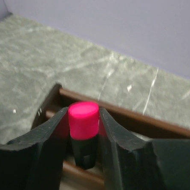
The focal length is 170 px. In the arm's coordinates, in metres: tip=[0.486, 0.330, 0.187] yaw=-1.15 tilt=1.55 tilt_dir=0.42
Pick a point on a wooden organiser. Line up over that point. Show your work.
Wooden organiser: at (132, 115)
Where the gripper would land: (82, 111)
Error right in the picture ≈ 0.052 m
Error up in the picture ≈ 0.017 m, ignoring height (the point only appears below the landing spot because of the viewpoint)
Picture right, in the arm's axes = (cos(yaw), sin(yaw)) = (cos(-1.15), sin(-1.15)) = (0.408, -0.913)
Picture up, in the arm's axes = (-sin(yaw), cos(yaw)) = (0.913, 0.408)
Move = error right × picture right + error up × picture up = 0.052 × (0.408, -0.913) + 0.017 × (0.913, 0.408) = (0.037, -0.041) m
Target = tip + move = (0.486, 0.330) + (0.037, -0.041) = (0.523, 0.289) m
Length of the move = √(0.037² + (-0.041)²) = 0.055 m
Lined up before the move (within 0.02 m)? 0.055 ≥ 0.02, so no
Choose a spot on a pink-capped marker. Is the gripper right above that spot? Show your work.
Pink-capped marker: at (83, 118)
Where the gripper would land: (82, 111)
Error right in the picture ≈ 0.002 m
Error up in the picture ≈ -0.014 m
Picture right, in the arm's axes = (cos(yaw), sin(yaw)) = (cos(-1.15), sin(-1.15)) = (0.408, -0.913)
Picture up, in the arm's axes = (-sin(yaw), cos(yaw)) = (0.913, 0.408)
Move = error right × picture right + error up × picture up = 0.002 × (0.408, -0.913) + (-0.014) × (0.913, 0.408) = (-0.012, -0.008) m
Target = tip + move = (0.486, 0.330) + (-0.012, -0.008) = (0.474, 0.322) m
Length of the move = √((-0.012)² + (-0.008)²) = 0.014 m
Lined up (within 0.02 m)? 0.014 < 0.02, so yes
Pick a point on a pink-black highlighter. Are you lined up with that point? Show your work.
Pink-black highlighter: at (83, 131)
Where the gripper would land: (82, 111)
Error right in the picture ≈ 0.002 m
Error up in the picture ≈ -0.021 m
Picture right, in the arm's axes = (cos(yaw), sin(yaw)) = (cos(-1.15), sin(-1.15)) = (0.408, -0.913)
Picture up, in the arm's axes = (-sin(yaw), cos(yaw)) = (0.913, 0.408)
Move = error right × picture right + error up × picture up = 0.002 × (0.408, -0.913) + (-0.021) × (0.913, 0.408) = (-0.018, -0.010) m
Target = tip + move = (0.486, 0.330) + (-0.018, -0.010) = (0.468, 0.320) m
Length of the move = √((-0.018)² + (-0.010)²) = 0.021 m
Lined up (within 0.02 m)? 0.021 ≥ 0.02, so no
